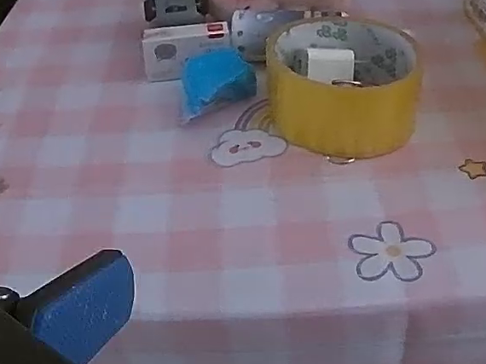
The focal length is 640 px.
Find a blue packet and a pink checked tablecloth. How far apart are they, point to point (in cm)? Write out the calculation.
Blue packet: at (212, 85), depth: about 36.1 cm
Pink checked tablecloth: at (104, 186), depth: about 32.0 cm
Offset across the image: about 7.5 cm
Depth offset = 36.1 - 32.0 = 4.1 cm
Distance = sqrt(offset across the image^2 + depth offset^2) = sqrt(7.5^2 + 4.1^2) = 8.5 cm
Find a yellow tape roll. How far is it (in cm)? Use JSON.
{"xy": [343, 118], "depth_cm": 33.5}
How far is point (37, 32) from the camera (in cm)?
44.3
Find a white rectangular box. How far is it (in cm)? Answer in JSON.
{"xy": [181, 51], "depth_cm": 38.9}
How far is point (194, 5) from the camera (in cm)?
40.8
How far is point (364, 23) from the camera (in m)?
0.385
